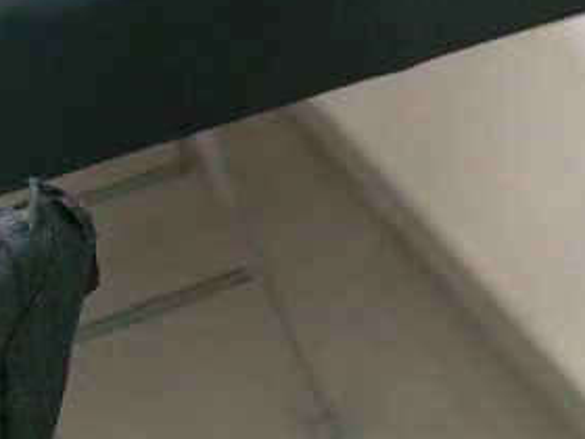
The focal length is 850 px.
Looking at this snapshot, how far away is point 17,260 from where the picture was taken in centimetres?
8.2

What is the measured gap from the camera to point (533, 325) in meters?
1.035

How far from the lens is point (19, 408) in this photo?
8.1 cm

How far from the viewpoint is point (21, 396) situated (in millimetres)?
82

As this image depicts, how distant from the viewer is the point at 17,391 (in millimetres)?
81

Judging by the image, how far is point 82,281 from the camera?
100 millimetres

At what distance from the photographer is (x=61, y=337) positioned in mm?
93
